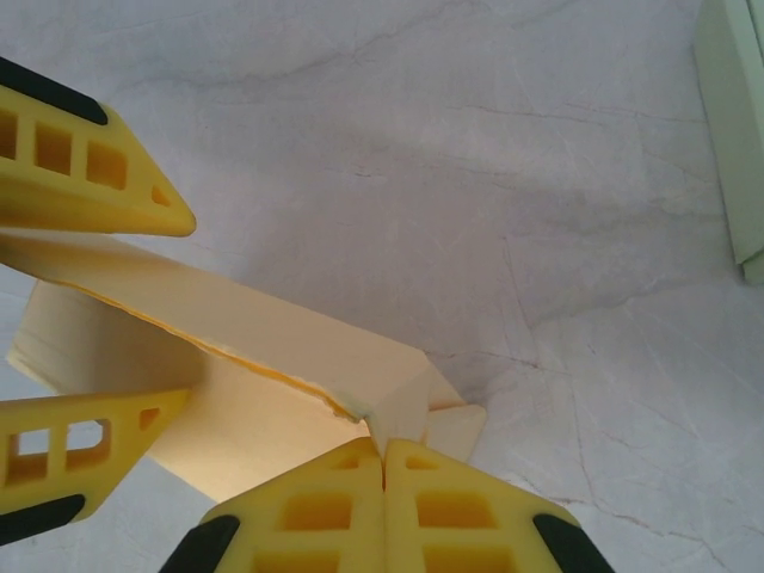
finger alignment to the cardboard seen at (290, 382) - left 18 mm / up 16 mm
